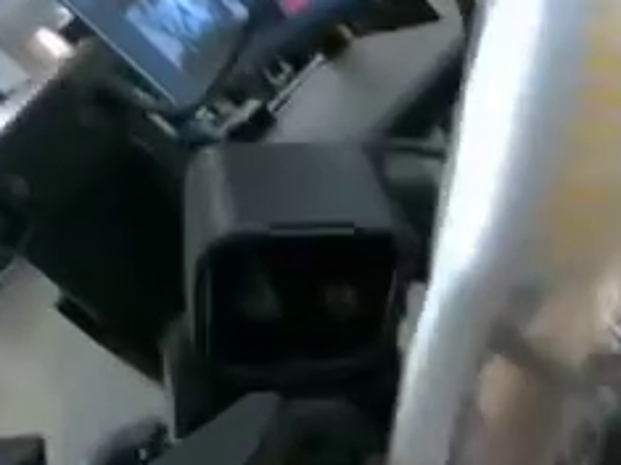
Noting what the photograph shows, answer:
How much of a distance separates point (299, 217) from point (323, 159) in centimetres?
2.1

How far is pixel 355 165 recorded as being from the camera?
204 mm

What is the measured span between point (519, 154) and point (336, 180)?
12.4 centimetres

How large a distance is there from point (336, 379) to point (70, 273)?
88mm

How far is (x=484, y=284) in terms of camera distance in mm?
83

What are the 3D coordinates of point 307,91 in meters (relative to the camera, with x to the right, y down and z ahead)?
(-0.002, -0.226, 1.405)

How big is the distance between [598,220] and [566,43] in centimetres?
1.8

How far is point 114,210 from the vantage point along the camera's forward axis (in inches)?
9.67

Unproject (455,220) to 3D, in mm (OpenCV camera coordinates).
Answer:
(14, -1, 84)

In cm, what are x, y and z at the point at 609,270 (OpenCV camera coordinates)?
(2.9, 0.4, 8.3)

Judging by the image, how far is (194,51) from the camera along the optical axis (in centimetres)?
116.3

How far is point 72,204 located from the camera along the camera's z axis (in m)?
0.242

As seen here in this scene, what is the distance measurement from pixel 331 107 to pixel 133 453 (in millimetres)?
531

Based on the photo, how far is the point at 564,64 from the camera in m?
0.072

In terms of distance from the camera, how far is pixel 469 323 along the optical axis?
86 millimetres

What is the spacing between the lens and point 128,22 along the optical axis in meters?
1.238

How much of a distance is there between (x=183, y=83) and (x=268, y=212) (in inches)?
44.56

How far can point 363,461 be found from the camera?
19.8 cm
